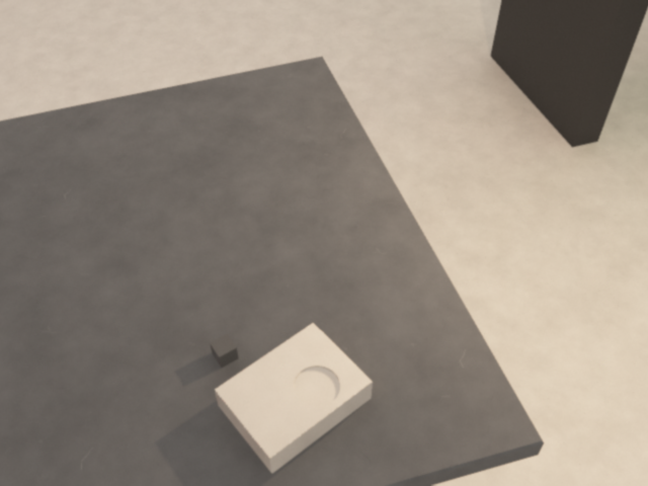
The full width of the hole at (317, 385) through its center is 4.6 cm.
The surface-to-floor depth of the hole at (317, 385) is 0.3 cm.
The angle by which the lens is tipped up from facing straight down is 42°.
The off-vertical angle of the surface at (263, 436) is 90°.
